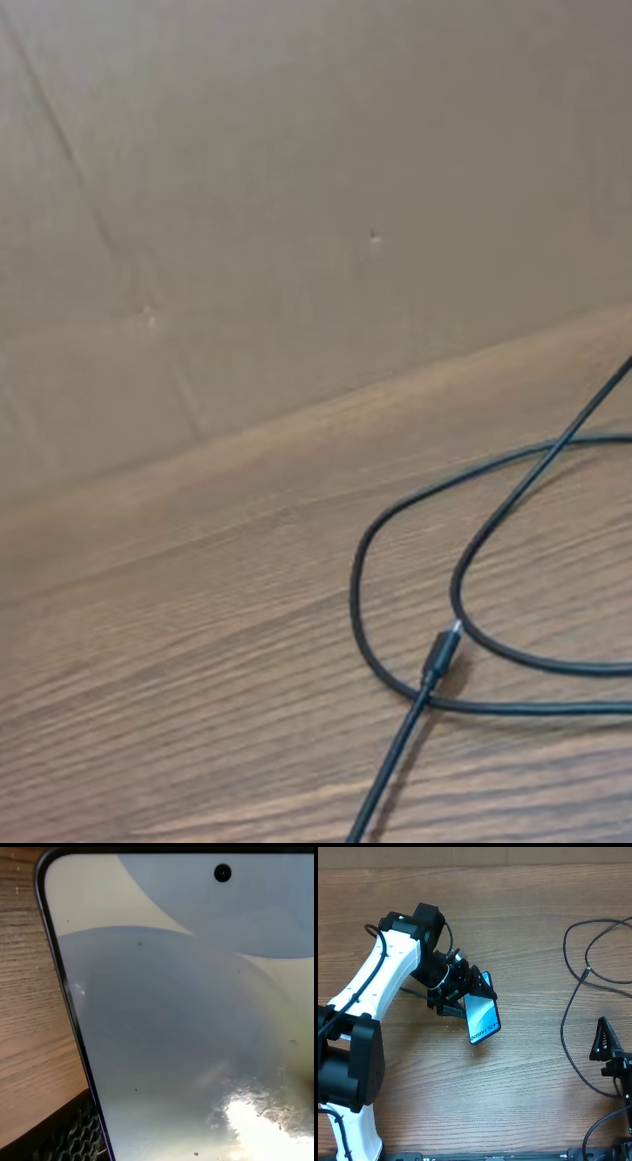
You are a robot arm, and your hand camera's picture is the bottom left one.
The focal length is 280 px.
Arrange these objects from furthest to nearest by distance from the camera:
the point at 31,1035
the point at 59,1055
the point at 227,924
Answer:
the point at 59,1055, the point at 31,1035, the point at 227,924

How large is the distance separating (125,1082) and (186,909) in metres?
0.054

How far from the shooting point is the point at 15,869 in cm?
13.4

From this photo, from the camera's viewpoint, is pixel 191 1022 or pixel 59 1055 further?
pixel 59 1055

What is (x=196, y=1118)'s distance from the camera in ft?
0.296

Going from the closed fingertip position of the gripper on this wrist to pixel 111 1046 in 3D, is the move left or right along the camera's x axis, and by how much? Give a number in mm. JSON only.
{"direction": "left", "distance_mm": 27}

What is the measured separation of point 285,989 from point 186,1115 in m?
0.052

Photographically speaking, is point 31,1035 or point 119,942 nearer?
point 119,942

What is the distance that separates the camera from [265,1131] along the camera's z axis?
0.288ft

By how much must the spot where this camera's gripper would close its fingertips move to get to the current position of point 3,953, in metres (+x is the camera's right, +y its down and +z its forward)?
(-0.092, -0.060, 0.064)

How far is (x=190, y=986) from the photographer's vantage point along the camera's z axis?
69mm

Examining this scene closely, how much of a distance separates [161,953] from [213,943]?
0.012 metres

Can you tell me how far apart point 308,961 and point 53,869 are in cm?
5.8

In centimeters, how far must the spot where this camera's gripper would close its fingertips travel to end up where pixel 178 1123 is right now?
0.9

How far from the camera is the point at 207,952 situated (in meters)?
0.064

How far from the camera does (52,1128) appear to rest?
0.072 m

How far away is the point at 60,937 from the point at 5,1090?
0.203 meters

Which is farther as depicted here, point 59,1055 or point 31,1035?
point 59,1055

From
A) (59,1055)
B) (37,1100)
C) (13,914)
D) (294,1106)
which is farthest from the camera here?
(37,1100)

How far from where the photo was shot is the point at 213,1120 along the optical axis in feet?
0.293

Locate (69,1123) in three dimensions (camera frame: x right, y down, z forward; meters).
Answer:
(-0.022, 0.031, 0.078)

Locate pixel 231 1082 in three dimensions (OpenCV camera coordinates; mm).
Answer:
(22, 23, 81)

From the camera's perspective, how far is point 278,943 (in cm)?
5.9

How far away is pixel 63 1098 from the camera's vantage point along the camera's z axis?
11.11 inches

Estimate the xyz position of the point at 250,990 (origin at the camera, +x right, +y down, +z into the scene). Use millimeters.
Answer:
(23, -3, 66)

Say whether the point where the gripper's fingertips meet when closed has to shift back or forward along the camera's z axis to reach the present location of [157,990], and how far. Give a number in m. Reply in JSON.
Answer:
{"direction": "back", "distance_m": 0.023}
